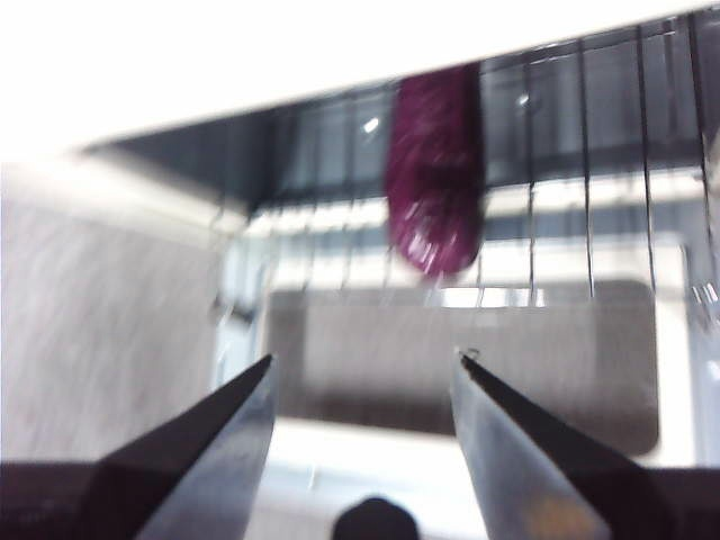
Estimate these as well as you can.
The actual distance between the point at (426, 357) and the point at (29, 347) is close to 38.6 centimetres.
Measured from the camera, the point at (29, 347) is 47.4 centimetres away.
Relative to the camera, the point at (464, 87) sits at a depth of 20.0 centimetres.
The camera is separated from the point at (429, 379) by 31.2 centimetres.
The point at (322, 259) has a depth from the camera of 35.4 centimetres.
As far as I can tell, the point at (316, 504) is 33.0 centimetres from the camera.
The point at (426, 357) appears at a camera distance of 31.5 centimetres.
The point at (155, 250) sits 42.5 centimetres from the camera.
